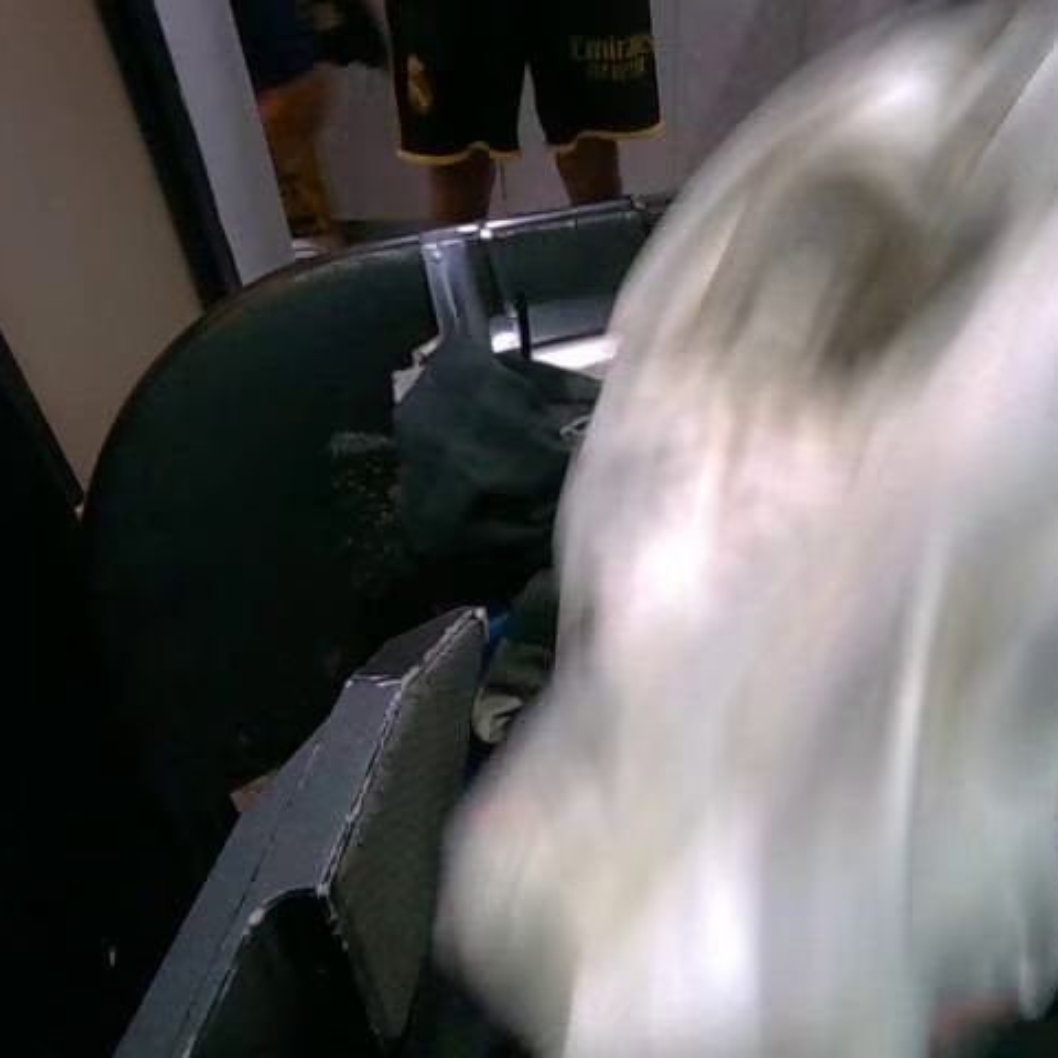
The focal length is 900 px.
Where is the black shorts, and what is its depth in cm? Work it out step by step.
Pixel: (602, 89)
Edge pixels: (396, 84), (653, 61)
Span in the image = √((653 − 396)² + (84 − 61)²) = 258 px
Physical span ≈ 30.2 cm
Depth = focal length × physical span / span in the image = 900 × 30.2 / 258 = 105.3 cm
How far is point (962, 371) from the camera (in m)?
0.073
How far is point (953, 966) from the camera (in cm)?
6.9
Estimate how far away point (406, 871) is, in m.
0.079
